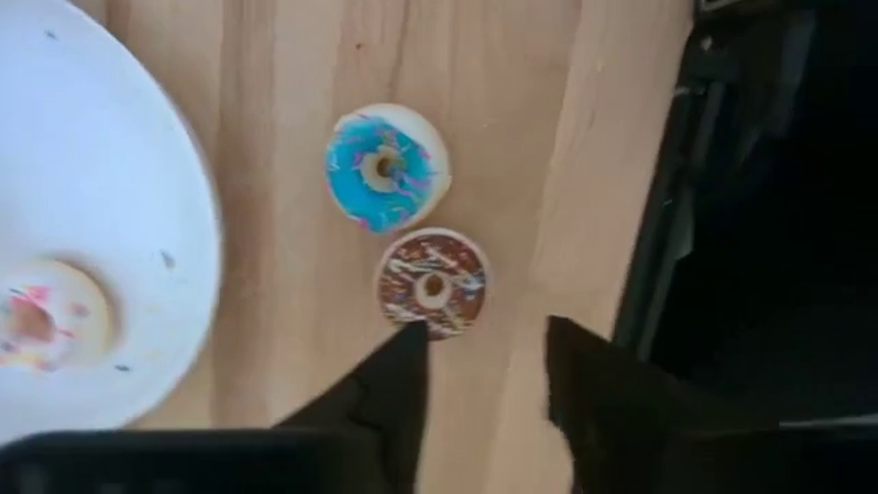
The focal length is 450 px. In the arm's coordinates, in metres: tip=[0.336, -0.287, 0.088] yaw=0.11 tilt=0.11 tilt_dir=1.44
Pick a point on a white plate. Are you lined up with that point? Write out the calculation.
White plate: pixel (124, 163)
Going straight down, the gripper lands at: (464, 257)
Offset right in the picture: about -0.141 m
Offset up in the picture: about 0.038 m
Picture right, in the arm's axes = (cos(yaw), sin(yaw)) = (cos(0.11), sin(0.11)) = (0.994, 0.110)
Picture up, in the arm's axes = (-sin(yaw), cos(yaw)) = (-0.110, 0.994)
Move = offset right * picture right + offset up * picture up = -0.141 * (0.994, 0.110) + 0.038 * (-0.110, 0.994) = (-0.144, 0.022) m
Target = tip + move = (0.336, -0.287) + (-0.144, 0.022) = (0.192, -0.265) m
Distance to move = sqrt((-0.144)^2 + 0.022^2) = 0.146 m
Lined up (within 0.02 m)? 0.146 >= 0.02, so no
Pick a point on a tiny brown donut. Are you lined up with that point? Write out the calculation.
Tiny brown donut: pixel (432, 283)
Going straight down, the gripper lands at: (464, 257)
Offset right in the picture: about -0.013 m
Offset up in the picture: about -0.014 m
Picture right, in the arm's axes = (cos(yaw), sin(yaw)) = (cos(0.11), sin(0.11)) = (0.994, 0.110)
Picture up, in the arm's axes = (-sin(yaw), cos(yaw)) = (-0.110, 0.994)
Move = offset right * picture right + offset up * picture up = -0.013 * (0.994, 0.110) + (-0.014) * (-0.110, 0.994) = (-0.011, -0.015) m
Target = tip + move = (0.336, -0.287) + (-0.011, -0.015) = (0.325, -0.302) m
Distance to move = sqrt((-0.011)^2 + (-0.015)^2) = 0.019 m
Lined up (within 0.02 m)? 0.019 < 0.02, so yes
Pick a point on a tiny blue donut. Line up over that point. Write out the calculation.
Tiny blue donut: pixel (387, 166)
Going straight down, the gripper lands at: (464, 257)
Offset right in the picture: about -0.029 m
Offset up in the picture: about 0.035 m
Picture right, in the arm's axes = (cos(yaw), sin(yaw)) = (cos(0.11), sin(0.11)) = (0.994, 0.110)
Picture up, in the arm's axes = (-sin(yaw), cos(yaw)) = (-0.110, 0.994)
Move = offset right * picture right + offset up * picture up = -0.029 * (0.994, 0.110) + 0.035 * (-0.110, 0.994) = (-0.033, 0.032) m
Target = tip + move = (0.336, -0.287) + (-0.033, 0.032) = (0.303, -0.255) m
Distance to move = sqrt((-0.033)^2 + 0.032^2) = 0.046 m
Already lined up (within 0.02 m)? 0.046 >= 0.02, so no
